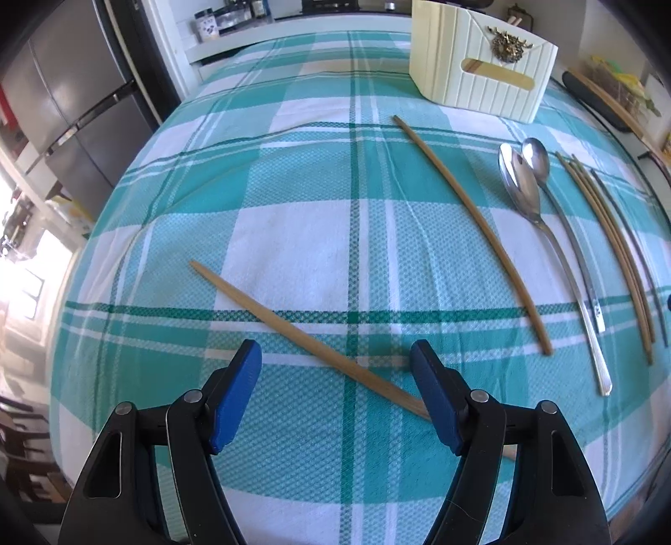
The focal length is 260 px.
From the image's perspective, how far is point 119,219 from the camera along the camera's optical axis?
0.187 meters

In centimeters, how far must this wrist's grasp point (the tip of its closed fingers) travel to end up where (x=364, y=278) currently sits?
4.0

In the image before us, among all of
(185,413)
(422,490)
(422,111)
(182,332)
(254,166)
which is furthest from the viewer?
(422,111)

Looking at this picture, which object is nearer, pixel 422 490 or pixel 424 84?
pixel 422 490

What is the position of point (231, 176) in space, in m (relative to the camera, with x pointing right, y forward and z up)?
(-0.082, 0.188, 0.082)

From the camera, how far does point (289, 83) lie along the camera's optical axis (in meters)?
0.272

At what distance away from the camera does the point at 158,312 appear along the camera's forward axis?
13.9 cm

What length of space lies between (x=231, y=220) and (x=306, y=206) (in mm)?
54

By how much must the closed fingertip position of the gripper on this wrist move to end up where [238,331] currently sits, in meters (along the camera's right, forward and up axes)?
(-0.051, 0.001, 0.006)

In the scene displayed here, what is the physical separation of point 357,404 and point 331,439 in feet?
0.069

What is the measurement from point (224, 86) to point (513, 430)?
0.495 m

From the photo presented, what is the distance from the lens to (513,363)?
10.9 centimetres

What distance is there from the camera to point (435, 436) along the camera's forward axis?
9.9cm

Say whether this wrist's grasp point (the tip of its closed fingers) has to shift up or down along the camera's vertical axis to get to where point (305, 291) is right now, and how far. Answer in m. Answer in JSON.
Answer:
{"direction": "up", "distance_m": 0.027}

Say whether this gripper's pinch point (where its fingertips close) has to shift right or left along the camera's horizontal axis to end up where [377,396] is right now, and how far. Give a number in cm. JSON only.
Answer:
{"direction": "right", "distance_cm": 2.1}

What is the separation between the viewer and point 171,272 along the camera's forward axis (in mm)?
152

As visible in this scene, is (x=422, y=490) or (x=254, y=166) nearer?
(x=422, y=490)

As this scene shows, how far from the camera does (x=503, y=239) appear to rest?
14.4cm

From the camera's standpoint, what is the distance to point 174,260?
15.6cm

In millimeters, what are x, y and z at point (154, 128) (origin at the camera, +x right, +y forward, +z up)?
(-582, 590, 488)

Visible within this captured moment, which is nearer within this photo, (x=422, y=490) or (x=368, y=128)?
(x=422, y=490)

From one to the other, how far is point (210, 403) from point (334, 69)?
16.14 inches

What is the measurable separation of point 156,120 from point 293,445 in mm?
919

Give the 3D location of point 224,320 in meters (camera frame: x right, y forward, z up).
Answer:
(-0.061, 0.134, -0.024)

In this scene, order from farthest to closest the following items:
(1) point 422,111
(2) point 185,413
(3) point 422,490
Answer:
1. (1) point 422,111
2. (3) point 422,490
3. (2) point 185,413

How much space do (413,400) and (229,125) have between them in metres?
0.298

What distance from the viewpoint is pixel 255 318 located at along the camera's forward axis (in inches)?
5.28
